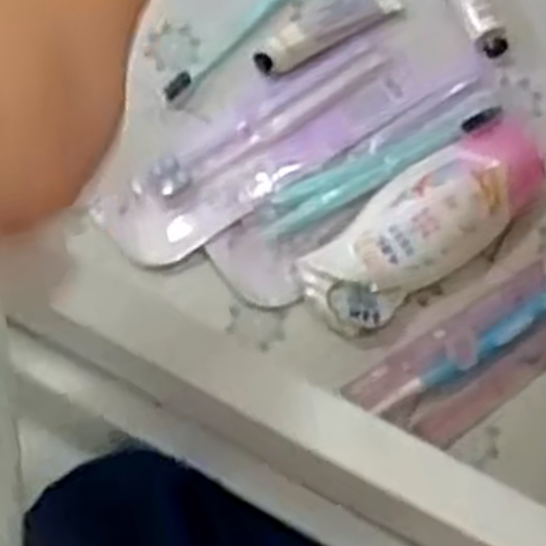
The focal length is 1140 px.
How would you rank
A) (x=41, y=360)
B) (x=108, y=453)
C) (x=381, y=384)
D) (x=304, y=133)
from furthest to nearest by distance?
1. (x=304, y=133)
2. (x=381, y=384)
3. (x=108, y=453)
4. (x=41, y=360)

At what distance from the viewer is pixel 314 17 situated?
30.24 inches

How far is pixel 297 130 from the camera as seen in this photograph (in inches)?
29.48

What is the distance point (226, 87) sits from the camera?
765 millimetres

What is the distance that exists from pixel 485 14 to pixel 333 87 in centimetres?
11.5

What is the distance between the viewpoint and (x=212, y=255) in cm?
72.3

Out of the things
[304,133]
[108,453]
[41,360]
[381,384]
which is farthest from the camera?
[304,133]

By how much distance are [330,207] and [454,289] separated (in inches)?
3.79

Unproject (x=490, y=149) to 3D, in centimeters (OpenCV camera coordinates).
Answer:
(13.7, -7.8, 72.5)

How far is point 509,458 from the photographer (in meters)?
0.693

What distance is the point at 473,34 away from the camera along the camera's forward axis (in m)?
0.778

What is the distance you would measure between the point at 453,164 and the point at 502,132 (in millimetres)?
43

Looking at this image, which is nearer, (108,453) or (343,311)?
(108,453)

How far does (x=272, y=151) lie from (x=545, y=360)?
218 mm

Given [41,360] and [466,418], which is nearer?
[41,360]

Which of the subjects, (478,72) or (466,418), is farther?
(478,72)

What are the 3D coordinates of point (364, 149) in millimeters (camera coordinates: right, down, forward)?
(59, -80, 738)

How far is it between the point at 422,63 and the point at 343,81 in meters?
0.056

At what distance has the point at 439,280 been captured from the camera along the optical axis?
2.350ft

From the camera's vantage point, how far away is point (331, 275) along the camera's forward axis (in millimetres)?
691

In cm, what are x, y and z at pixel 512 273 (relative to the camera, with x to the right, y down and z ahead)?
(15.3, 0.1, 73.2)

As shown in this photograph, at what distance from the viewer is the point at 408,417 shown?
69.1cm

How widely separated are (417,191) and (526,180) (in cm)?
7.6
